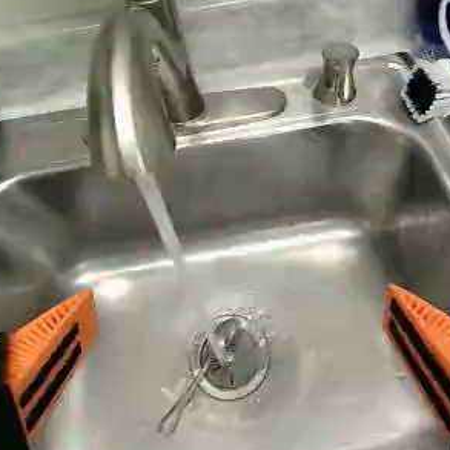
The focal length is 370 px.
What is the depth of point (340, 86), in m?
0.445
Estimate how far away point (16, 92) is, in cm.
48.5
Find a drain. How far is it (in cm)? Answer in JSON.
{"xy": [234, 380], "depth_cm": 50.3}
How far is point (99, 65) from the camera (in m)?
0.209
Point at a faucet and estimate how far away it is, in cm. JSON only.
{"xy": [135, 105], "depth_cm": 20.5}
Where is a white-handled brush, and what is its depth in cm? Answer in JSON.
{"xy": [435, 92], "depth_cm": 38.9}
